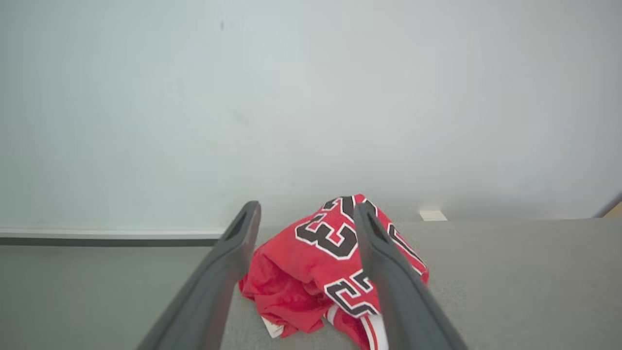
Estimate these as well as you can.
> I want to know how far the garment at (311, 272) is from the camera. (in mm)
224 mm.
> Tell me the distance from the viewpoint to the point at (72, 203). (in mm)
539 mm.
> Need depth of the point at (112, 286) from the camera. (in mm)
562 mm.
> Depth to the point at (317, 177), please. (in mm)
602 mm.
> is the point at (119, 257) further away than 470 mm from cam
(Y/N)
Y.
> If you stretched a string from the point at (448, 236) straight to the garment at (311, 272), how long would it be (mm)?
301 mm.
